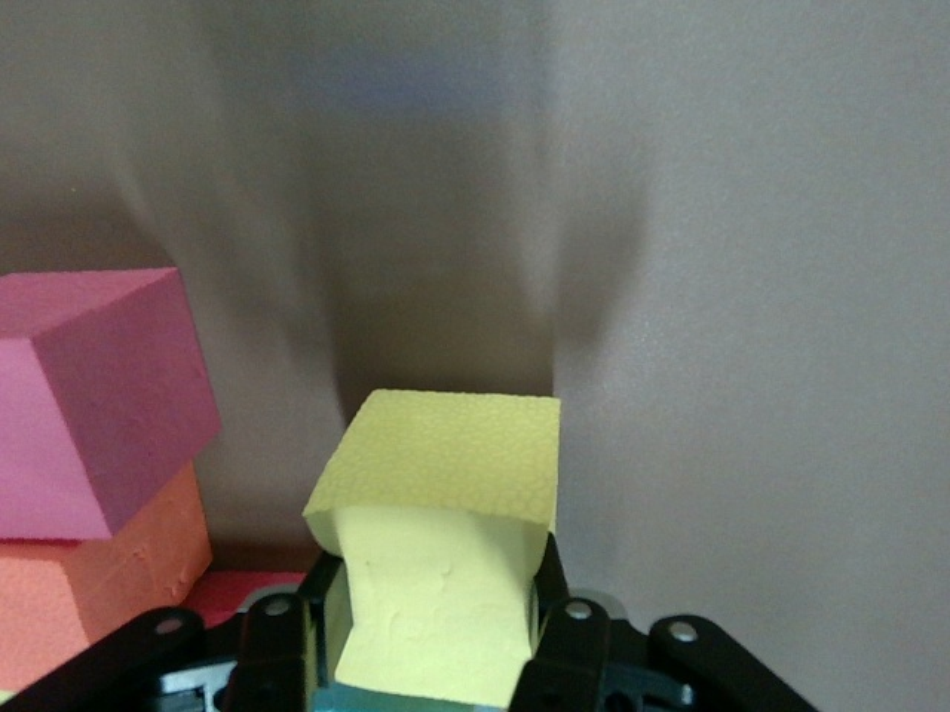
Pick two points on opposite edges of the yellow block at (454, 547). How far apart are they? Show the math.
True size ~ 5.3 cm
Opposite edges: (316, 538), (543, 553)
Size in pixels = sqrt((543 - 316)**2 + (553 - 538)**2) = 227 px
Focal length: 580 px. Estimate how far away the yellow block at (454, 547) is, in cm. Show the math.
Distance from the camera = focal length * true size / size in pixels = 580 * 5.3 / 227 = 13.5 cm
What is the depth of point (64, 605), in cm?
16.2
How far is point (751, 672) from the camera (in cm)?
9.7
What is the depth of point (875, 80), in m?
0.141
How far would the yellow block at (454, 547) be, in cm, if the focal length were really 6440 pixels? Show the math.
Distance from the camera = focal length * true size / size in pixels = 6440 * 5.3 / 227 = 150.4 cm
